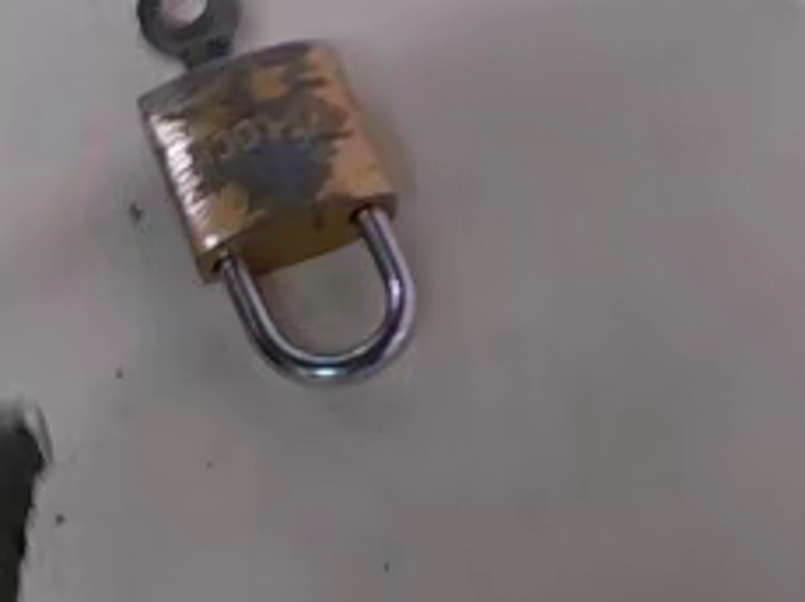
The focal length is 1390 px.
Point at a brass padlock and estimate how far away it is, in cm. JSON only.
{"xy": [271, 166], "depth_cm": 14.8}
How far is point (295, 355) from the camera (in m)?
0.143
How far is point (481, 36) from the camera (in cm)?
16.4
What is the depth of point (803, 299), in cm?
14.6
